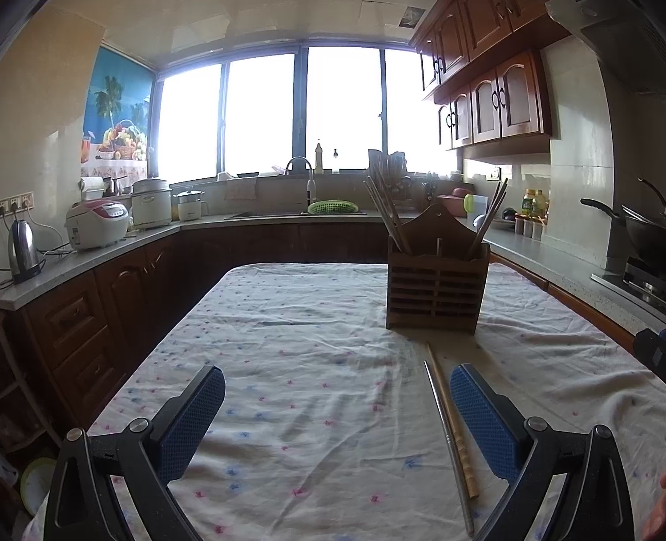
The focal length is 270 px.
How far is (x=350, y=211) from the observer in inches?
59.28

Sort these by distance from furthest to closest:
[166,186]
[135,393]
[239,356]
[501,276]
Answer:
[166,186]
[501,276]
[239,356]
[135,393]

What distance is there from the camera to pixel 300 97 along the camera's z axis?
1.830 metres

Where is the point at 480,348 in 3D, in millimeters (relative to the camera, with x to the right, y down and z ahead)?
(203, 104, 327)

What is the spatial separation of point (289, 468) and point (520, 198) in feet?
5.442

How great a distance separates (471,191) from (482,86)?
35.66 inches

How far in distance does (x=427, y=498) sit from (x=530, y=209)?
142.0 cm

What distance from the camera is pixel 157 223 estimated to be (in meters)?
1.361

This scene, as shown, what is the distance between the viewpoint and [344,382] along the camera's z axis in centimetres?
28.0

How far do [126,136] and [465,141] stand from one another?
238.8cm

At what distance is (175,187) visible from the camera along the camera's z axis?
1943mm

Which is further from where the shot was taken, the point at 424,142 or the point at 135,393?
the point at 424,142

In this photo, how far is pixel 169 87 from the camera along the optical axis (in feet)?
5.636

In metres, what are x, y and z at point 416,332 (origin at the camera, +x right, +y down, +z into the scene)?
(0.122, 0.090, 0.381)

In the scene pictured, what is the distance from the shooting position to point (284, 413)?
23.2 cm

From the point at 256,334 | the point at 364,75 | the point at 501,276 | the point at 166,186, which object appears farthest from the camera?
the point at 364,75

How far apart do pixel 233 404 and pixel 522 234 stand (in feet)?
4.251

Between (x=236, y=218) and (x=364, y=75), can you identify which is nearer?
(x=236, y=218)

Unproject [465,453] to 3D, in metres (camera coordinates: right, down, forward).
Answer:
(0.110, 0.151, 0.171)

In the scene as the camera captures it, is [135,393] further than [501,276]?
No

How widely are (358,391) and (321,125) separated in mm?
2065

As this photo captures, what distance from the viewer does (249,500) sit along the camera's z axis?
13.9 centimetres

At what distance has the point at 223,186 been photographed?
6.032ft
